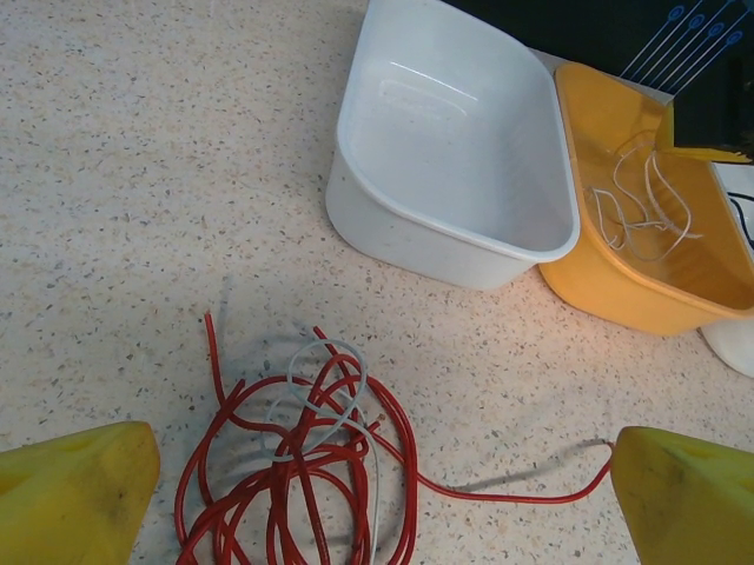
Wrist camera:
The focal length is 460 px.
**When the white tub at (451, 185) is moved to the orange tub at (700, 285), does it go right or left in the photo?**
Right.

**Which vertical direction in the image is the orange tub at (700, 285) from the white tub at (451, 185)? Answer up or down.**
Down.

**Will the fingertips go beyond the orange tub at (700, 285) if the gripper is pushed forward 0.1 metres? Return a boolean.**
False

